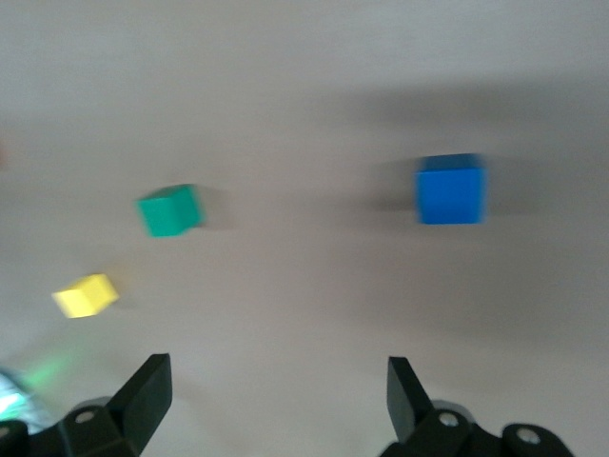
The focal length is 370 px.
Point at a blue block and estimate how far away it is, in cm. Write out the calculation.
Pixel: (449, 188)
Edge pixels: (415, 188), (485, 188)
Size in the image = 485 - 415 = 70 px
Real size ≈ 5.6 cm
Depth = focal length × real size / size in the image = 370 × 5.6 / 70 = 29.6 cm
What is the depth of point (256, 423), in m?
0.62
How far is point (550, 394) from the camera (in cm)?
41.2
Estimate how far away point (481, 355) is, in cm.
42.0
